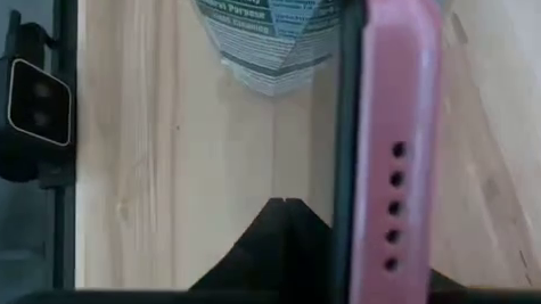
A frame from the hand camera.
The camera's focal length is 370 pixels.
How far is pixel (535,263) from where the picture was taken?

About 174 millimetres.

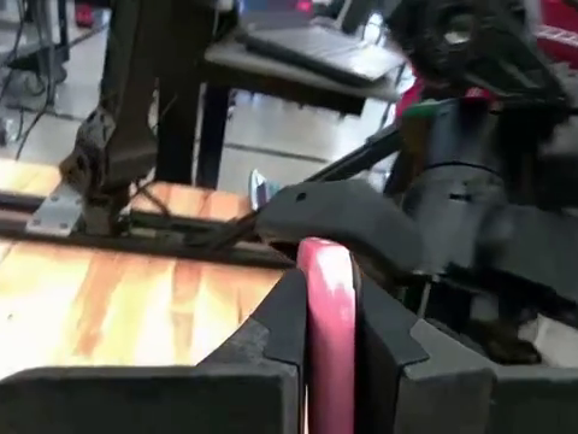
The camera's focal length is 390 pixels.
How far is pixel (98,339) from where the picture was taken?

About 396 millimetres.

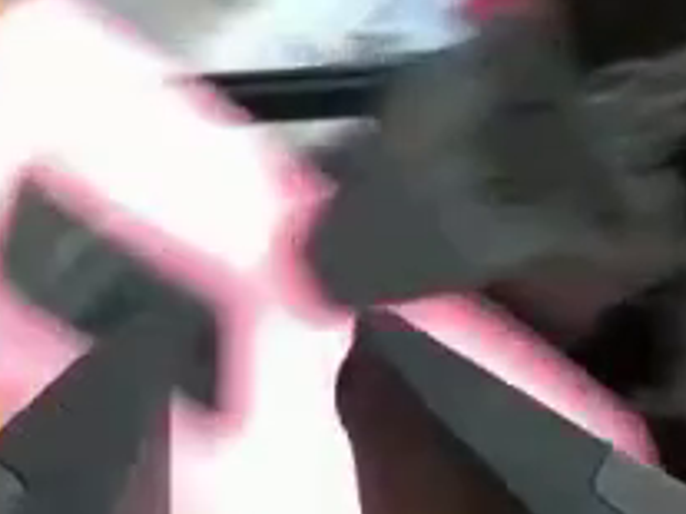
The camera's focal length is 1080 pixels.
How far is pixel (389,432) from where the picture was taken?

About 93 millimetres.

